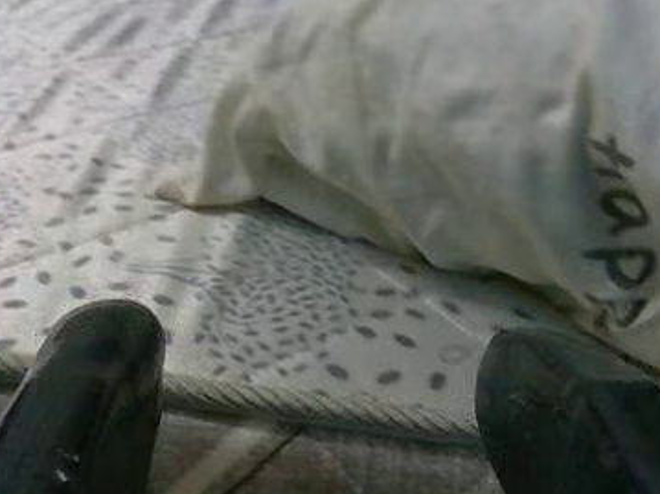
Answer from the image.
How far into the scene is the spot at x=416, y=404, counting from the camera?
Approx. 25.8 centimeters.
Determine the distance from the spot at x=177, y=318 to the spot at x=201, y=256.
Approx. 4.2 centimeters.
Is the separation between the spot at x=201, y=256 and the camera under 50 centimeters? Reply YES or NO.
YES.
